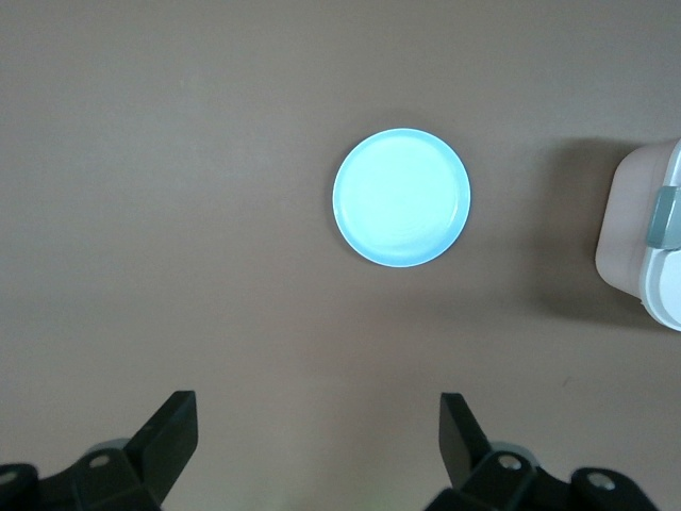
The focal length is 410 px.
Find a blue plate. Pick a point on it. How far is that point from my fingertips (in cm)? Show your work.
Where the fingertips would meet: pixel (318, 416), depth: about 16.4 cm
Blue plate: pixel (402, 186), depth: about 56.7 cm
Ahead = object depth - fingertip depth = 56.7 - 16.4 = 40.3 cm
Right of the fingertips: about 9.1 cm
Down from the fingertips: about -16.3 cm
Straight-line distance = sqrt(ahead^2 + right^2 + down^2) = sqrt(40.3^2 + 9.1^2 + (-16.3)^2) = 44.4 cm
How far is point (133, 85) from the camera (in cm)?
55.1
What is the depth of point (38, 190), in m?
0.57
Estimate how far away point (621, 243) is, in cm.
50.9
